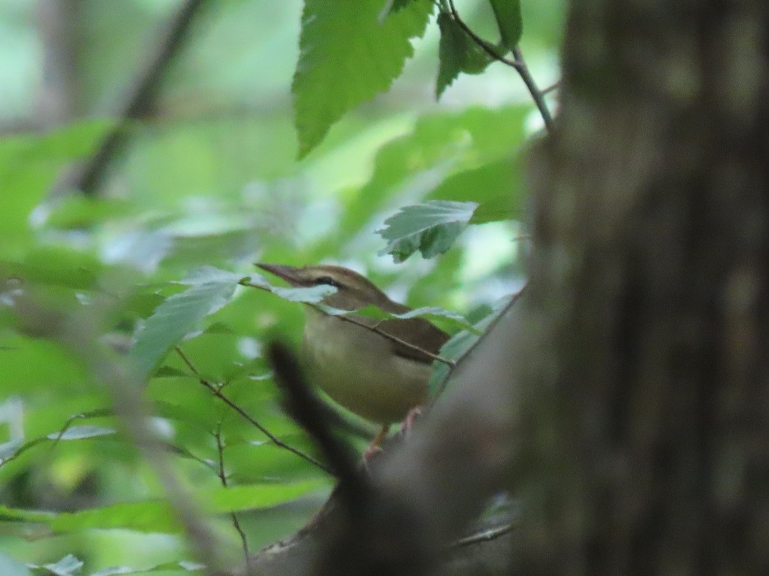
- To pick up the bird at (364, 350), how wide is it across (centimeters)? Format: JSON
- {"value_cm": 4.5}
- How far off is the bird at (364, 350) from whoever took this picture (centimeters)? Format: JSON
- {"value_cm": 56.7}
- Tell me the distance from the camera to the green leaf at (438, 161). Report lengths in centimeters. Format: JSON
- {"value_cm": 56.2}
